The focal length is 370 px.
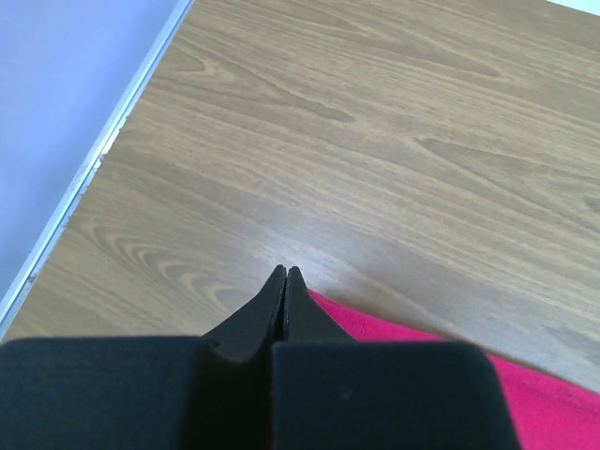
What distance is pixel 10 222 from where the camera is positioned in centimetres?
30.4

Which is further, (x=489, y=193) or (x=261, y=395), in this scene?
(x=489, y=193)

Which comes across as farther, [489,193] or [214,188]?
[214,188]

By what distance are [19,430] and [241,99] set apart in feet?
0.982

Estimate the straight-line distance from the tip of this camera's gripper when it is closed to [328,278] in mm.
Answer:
122

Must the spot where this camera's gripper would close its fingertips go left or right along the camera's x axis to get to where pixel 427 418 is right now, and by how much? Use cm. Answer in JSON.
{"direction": "right", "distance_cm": 1.6}

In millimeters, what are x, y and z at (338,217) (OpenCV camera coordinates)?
(27, -9, 274)

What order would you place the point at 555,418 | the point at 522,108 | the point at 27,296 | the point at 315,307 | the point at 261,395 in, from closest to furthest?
1. the point at 261,395
2. the point at 315,307
3. the point at 555,418
4. the point at 522,108
5. the point at 27,296

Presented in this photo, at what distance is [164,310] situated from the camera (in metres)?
0.278

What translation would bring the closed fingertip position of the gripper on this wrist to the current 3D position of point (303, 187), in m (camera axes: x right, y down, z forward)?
(0.007, -0.051, 0.132)

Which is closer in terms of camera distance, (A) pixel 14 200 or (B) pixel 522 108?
(B) pixel 522 108

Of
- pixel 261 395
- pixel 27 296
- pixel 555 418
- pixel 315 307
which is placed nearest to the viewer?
pixel 261 395

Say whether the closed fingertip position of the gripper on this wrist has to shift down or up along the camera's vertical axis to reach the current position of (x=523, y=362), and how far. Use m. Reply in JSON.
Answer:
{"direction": "down", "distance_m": 0.069}

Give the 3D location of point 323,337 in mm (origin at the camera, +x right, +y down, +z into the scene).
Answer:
(5, 23, 79)

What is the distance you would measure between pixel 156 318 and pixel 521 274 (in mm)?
266

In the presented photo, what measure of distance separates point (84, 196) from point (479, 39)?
0.343 m

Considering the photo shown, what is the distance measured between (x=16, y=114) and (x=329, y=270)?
26.3 centimetres

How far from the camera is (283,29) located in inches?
12.09

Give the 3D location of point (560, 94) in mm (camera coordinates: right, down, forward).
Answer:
(191, -100, 268)

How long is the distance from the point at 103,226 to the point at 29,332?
0.333 feet

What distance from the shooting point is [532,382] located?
236 mm

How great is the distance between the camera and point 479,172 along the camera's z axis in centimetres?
26.6

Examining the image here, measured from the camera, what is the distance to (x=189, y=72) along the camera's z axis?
12.26 inches

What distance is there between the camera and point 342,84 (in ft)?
0.956

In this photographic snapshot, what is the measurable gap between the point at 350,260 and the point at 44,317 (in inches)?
9.71

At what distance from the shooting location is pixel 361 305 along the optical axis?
0.261 m

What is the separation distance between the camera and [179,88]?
310 mm
